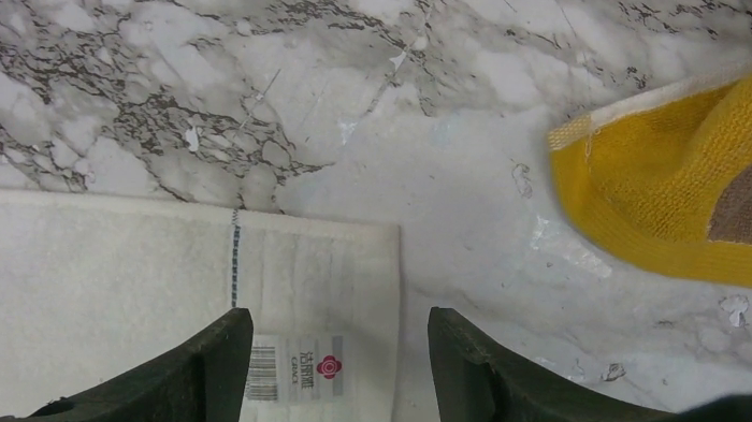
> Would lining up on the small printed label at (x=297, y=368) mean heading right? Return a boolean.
false
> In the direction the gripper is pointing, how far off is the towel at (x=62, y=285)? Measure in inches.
Around 1.7 in to go.
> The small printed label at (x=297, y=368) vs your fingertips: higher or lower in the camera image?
The small printed label at (x=297, y=368) is lower in the camera image.
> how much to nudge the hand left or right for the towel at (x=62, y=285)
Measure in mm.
I'd say 128 mm left.
